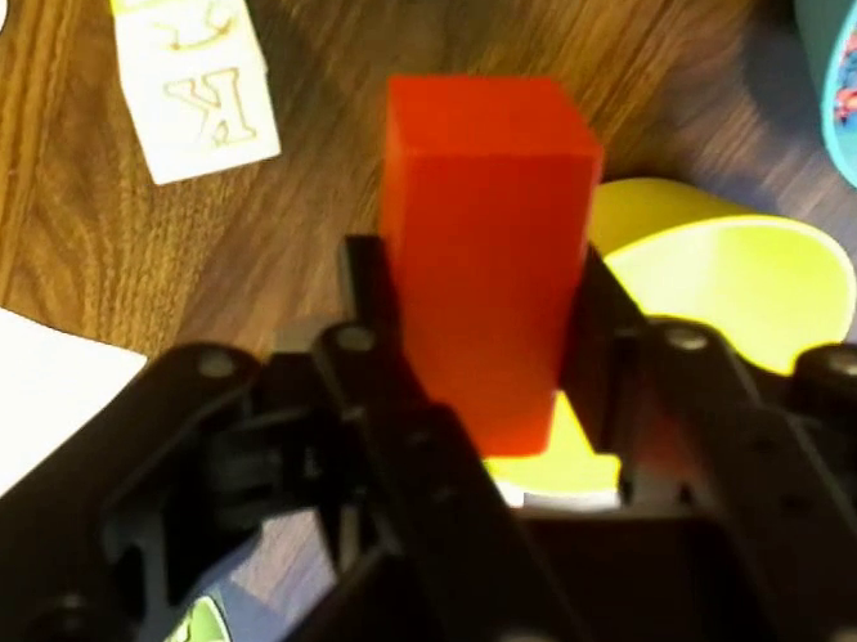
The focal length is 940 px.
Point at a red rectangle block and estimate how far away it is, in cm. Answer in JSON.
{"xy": [492, 144], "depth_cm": 13.9}
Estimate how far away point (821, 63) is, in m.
0.33
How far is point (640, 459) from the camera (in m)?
0.13
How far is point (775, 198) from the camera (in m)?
0.45
